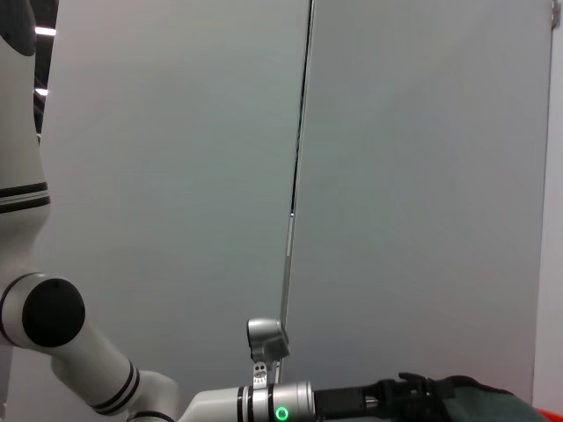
is the spot at x=202, y=331 closer than 500 mm to the camera
Return JSON.
Answer: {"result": false}
Depth ordering question: the spot at x=30, y=52 in front of the spot at x=112, y=309 relative to the camera? Return JSON.
Answer: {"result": true}
Of the spot at x=5, y=302 and the spot at x=485, y=69, which sits deeper in the scene? Return JSON.
Answer: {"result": "spot at x=485, y=69"}
